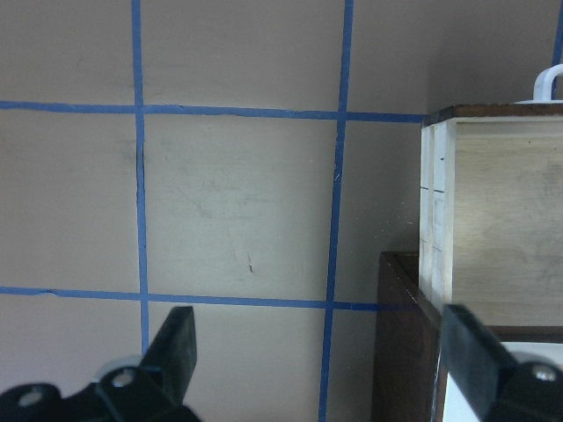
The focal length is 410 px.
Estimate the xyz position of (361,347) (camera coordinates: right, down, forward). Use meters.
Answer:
(0.095, 0.181, 0.538)

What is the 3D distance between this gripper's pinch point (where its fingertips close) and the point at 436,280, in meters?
0.226

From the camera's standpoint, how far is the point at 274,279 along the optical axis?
52.3 centimetres

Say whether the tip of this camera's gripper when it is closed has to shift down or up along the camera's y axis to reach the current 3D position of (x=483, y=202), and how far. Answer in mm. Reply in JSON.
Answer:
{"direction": "up", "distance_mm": 45}

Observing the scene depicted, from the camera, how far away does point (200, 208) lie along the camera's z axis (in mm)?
508

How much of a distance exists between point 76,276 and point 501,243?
495mm

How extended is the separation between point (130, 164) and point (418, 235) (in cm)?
36.3

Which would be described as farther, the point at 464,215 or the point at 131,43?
the point at 131,43

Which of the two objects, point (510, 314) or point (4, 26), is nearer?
point (510, 314)

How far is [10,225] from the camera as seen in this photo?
0.517 meters

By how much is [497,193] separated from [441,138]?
90mm

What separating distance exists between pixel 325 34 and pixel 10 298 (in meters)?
0.520

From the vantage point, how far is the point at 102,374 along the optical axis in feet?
1.816

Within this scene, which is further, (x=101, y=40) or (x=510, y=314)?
(x=101, y=40)

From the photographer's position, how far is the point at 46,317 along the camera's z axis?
1.770 ft

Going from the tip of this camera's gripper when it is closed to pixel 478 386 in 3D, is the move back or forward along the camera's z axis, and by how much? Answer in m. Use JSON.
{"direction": "back", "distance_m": 0.045}

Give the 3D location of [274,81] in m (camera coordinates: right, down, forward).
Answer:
(-0.016, -0.150, 0.479)

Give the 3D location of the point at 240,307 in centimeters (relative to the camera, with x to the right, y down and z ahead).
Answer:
(-6.2, 12.6, 53.1)

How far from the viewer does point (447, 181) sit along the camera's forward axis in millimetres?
328

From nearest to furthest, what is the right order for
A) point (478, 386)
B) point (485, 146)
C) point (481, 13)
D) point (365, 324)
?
point (478, 386)
point (485, 146)
point (481, 13)
point (365, 324)

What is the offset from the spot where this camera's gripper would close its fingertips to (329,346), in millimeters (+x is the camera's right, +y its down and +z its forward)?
(42, 141, 380)

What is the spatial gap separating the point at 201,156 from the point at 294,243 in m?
0.155

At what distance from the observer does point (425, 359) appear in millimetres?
337

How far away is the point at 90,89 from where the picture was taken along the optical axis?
19.06 inches

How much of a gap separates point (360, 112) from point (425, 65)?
0.090 metres

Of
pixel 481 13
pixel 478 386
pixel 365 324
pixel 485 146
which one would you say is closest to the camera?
pixel 478 386

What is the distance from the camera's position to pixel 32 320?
54.1cm
